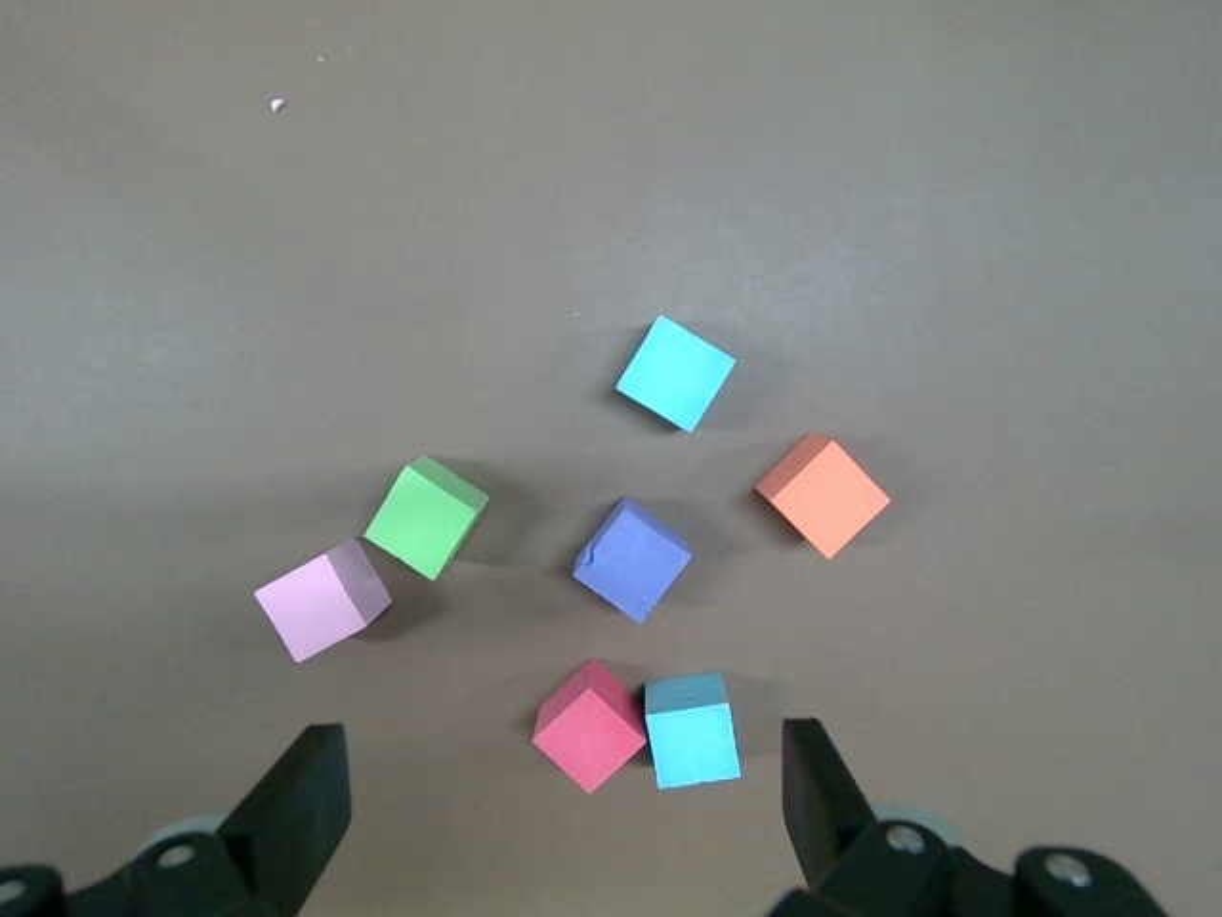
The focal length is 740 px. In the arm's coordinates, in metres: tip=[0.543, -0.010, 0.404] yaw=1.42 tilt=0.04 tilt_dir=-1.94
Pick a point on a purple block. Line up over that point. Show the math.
Purple block: at (634, 554)
Spot straight below the gripper: (616, 481)
Error right in the picture ≈ 0.015 m
Error up in the picture ≈ -0.043 m
Picture right, in the arm's axes = (cos(yaw), sin(yaw)) = (cos(1.42), sin(1.42)) = (0.150, 0.989)
Picture up, in the arm's axes = (-sin(yaw), cos(yaw)) = (-0.989, 0.150)
Move = error right · picture right + error up · picture up = 0.015 · (0.150, 0.989) + (-0.043) · (-0.989, 0.150) = (0.045, 0.008) m
New position = tip + move = (0.543, -0.010) + (0.045, 0.008) = (0.588, -0.002) m
Distance to move = √(0.045² + 0.008²) = 0.046 m
Already lined up (within 0.02 m)? 0.046 ≥ 0.02, so no
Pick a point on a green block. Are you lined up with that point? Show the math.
Green block: at (430, 511)
Spot straight below the gripper: (616, 481)
Error right in the picture ≈ -0.127 m
Error up in the picture ≈ -0.011 m
Picture right, in the arm's axes = (cos(yaw), sin(yaw)) = (cos(1.42), sin(1.42)) = (0.150, 0.989)
Picture up, in the arm's axes = (-sin(yaw), cos(yaw)) = (-0.989, 0.150)
Move = error right · picture right + error up · picture up = -0.127 · (0.150, 0.989) + (-0.011) · (-0.989, 0.150) = (-0.008, -0.127) m
New position = tip + move = (0.543, -0.010) + (-0.008, -0.127) = (0.535, -0.137) m
Distance to move = √((-0.008)² + (-0.127)²) = 0.127 m
Lined up (within 0.02 m)? 0.127 ≥ 0.02, so no
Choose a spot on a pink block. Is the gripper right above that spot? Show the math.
Pink block: at (329, 600)
Spot straight below the gripper: (616, 481)
Error right in the picture ≈ -0.201 m
Error up in the picture ≈ -0.075 m
Picture right, in the arm's axes = (cos(yaw), sin(yaw)) = (cos(1.42), sin(1.42)) = (0.150, 0.989)
Picture up, in the arm's axes = (-sin(yaw), cos(yaw)) = (-0.989, 0.150)
Move = error right · picture right + error up · picture up = -0.201 · (0.150, 0.989) + (-0.075) · (-0.989, 0.150) = (0.044, -0.210) m
New position = tip + move = (0.543, -0.010) + (0.044, -0.210) = (0.587, -0.220) m
Distance to move = √(0.044² + (-0.210)²) = 0.215 m
Lined up (within 0.02 m)? 0.215 ≥ 0.02, so no
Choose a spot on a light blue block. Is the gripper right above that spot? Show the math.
Light blue block: at (676, 373)
Spot straight below the gripper: (616, 481)
Error right in the picture ≈ 0.044 m
Error up in the picture ≈ 0.082 m
Picture right, in the arm's axes = (cos(yaw), sin(yaw)) = (cos(1.42), sin(1.42)) = (0.150, 0.989)
Picture up, in the arm's axes = (-sin(yaw), cos(yaw)) = (-0.989, 0.150)
Move = error right · picture right + error up · picture up = 0.044 · (0.150, 0.989) + 0.082 · (-0.989, 0.150) = (-0.074, 0.056) m
New position = tip + move = (0.543, -0.010) + (-0.074, 0.056) = (0.469, 0.046) m
Distance to move = √((-0.074)² + 0.056²) = 0.093 m
Lined up (within 0.02 m)? 0.093 ≥ 0.02, so no
